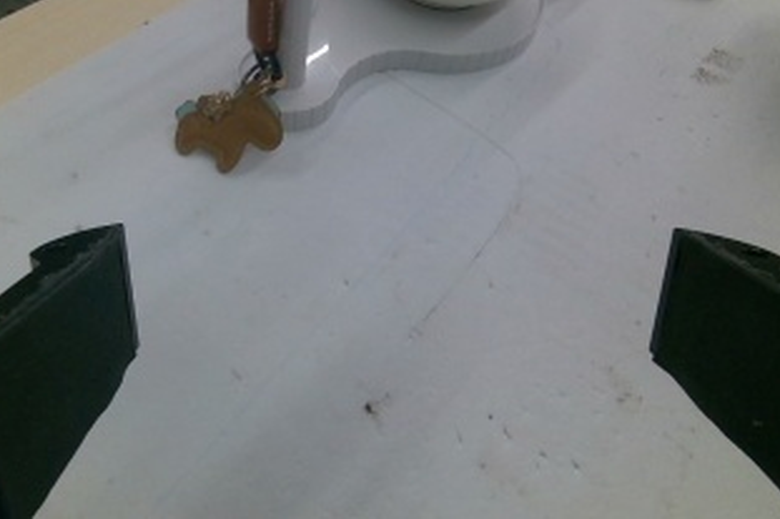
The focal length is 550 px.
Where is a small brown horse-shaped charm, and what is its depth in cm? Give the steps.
Pixel: (234, 121)
Endpoints: (176, 149), (274, 110)
Size in the image = √((274 − 176)² + (149 − 110)²) = 105 px
Actual size ≈ 5.6 cm
Distance = focal length × actual size ÷ size in the image = 550 × 5.6 ÷ 105 = 29.3 cm
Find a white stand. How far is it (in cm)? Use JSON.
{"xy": [377, 33], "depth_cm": 33.2}
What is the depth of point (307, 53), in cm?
29.0
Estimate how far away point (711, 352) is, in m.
0.084
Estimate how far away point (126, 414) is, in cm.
21.3
